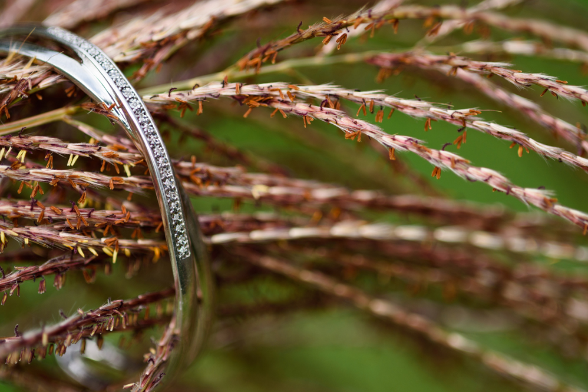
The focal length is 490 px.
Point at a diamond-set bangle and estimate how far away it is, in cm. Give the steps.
Position in the image: (146, 131)
Edge pixels: (58, 27), (188, 255)
Size in the image = sqrt((188 - 58)**2 + (255 - 27)**2) = 262 px
Physical size ~ 4.4 cm
Depth = focal length * physical size / size in the image = 490 * 4.4 / 262 = 8.2 cm
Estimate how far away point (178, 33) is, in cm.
9.5
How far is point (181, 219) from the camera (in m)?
0.084
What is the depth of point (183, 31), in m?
0.095
